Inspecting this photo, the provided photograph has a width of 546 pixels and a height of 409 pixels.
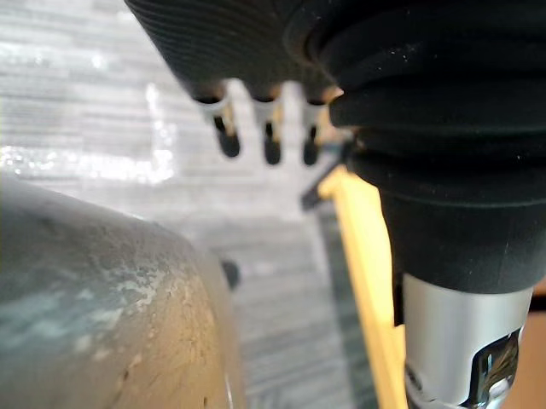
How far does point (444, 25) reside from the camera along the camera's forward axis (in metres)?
0.043

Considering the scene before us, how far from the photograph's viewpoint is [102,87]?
0.534 meters

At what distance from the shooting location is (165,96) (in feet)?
1.901

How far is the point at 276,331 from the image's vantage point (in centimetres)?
49.0

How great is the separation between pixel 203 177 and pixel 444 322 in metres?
0.536

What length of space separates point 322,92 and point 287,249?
1.543 ft

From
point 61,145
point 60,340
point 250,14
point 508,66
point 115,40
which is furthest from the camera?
point 115,40

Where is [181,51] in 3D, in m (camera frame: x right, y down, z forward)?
(-0.031, -0.051, 0.080)

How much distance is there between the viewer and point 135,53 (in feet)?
1.929

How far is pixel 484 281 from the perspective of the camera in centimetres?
5.5

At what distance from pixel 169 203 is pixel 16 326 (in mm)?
447

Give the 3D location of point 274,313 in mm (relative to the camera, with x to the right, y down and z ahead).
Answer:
(-11, 196, 500)

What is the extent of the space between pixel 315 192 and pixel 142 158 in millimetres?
388

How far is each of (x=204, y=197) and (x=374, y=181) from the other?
503 mm

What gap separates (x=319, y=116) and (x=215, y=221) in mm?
425

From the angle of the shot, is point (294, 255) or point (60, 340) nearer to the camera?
point (60, 340)

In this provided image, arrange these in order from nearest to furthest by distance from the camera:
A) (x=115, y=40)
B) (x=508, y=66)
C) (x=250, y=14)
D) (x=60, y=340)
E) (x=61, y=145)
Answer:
(x=508, y=66) < (x=250, y=14) < (x=60, y=340) < (x=61, y=145) < (x=115, y=40)

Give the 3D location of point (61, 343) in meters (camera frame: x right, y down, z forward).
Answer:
(-0.074, 0.044, 0.087)

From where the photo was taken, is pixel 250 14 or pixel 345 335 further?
pixel 345 335

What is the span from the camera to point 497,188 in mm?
45

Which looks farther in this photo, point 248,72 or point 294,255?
point 294,255

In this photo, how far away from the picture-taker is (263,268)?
524 millimetres

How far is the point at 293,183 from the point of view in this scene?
24.44 inches
